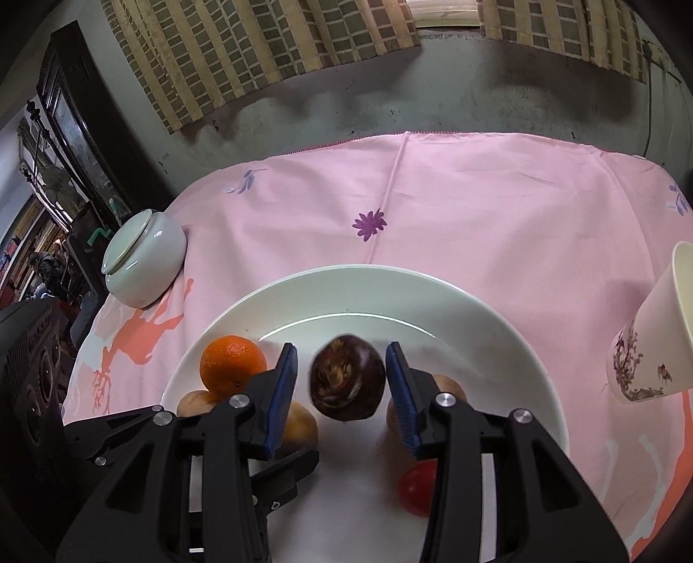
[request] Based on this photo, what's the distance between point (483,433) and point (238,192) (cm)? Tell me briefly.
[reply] Straight line: 37.9 cm.
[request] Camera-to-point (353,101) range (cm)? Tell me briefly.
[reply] 64.8 cm, roughly.
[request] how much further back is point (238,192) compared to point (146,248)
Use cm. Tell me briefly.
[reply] Roughly 8.7 cm.
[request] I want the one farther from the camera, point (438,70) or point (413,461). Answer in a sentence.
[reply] Point (438,70), it's more distant.
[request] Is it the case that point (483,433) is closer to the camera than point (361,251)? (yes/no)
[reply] yes
